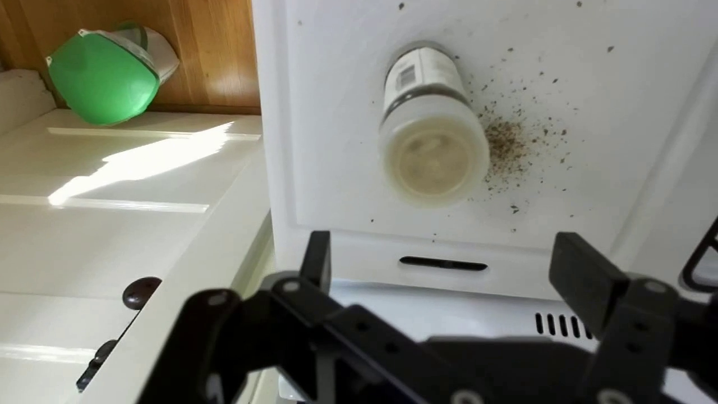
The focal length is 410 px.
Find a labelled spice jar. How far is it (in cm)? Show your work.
Location: (432, 138)
Edge pixels: (379, 144), (470, 108)
Size in the image = sqrt((470 - 379)^2 + (144 - 108)^2) = 98 px
Real size ≈ 3.9 cm
Distance = focal length * real size / size in the image = 410 * 3.9 / 98 = 16.3 cm
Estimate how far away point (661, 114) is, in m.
0.255
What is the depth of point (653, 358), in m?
0.082
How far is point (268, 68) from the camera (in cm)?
26.5
